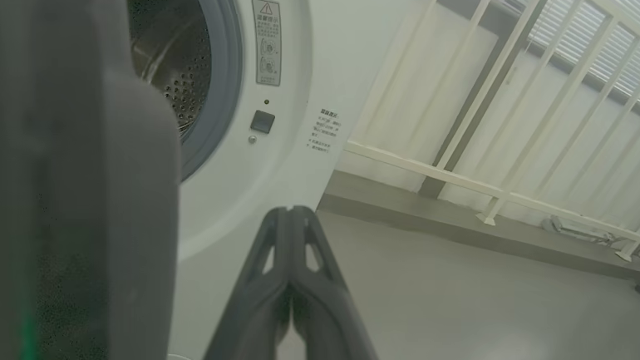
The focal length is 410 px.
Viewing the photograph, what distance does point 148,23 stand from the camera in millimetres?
378

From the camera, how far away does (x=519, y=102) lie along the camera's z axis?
1.73 m

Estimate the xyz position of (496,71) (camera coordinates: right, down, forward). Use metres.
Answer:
(0.697, -0.425, 1.615)

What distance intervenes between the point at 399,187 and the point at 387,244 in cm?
48.5

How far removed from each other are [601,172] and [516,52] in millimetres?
912

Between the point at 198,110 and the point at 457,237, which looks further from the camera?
the point at 457,237

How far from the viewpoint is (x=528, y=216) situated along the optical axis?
6.852 feet

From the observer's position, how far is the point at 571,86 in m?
1.74

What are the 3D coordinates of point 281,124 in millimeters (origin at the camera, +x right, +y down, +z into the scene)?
(-42, -61, 447)

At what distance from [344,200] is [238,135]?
108.6 cm

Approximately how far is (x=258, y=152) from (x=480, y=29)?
1373 mm

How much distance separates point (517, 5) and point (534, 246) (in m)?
1.08

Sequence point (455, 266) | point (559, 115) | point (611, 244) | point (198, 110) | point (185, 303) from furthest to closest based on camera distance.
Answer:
point (611, 244) → point (559, 115) → point (455, 266) → point (185, 303) → point (198, 110)

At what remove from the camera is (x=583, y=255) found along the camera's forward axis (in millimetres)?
2105

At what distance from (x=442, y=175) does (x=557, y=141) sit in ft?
1.97

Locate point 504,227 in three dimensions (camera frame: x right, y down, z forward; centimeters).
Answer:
(86.6, 22.4, 194.0)

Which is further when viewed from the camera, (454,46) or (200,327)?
(454,46)

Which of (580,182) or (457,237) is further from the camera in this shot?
(580,182)

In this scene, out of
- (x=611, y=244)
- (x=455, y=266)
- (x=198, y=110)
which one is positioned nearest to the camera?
(x=198, y=110)

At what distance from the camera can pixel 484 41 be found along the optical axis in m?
1.56

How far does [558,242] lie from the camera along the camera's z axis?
6.910 feet

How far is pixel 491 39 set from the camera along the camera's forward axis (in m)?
1.56

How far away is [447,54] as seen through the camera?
1538 mm
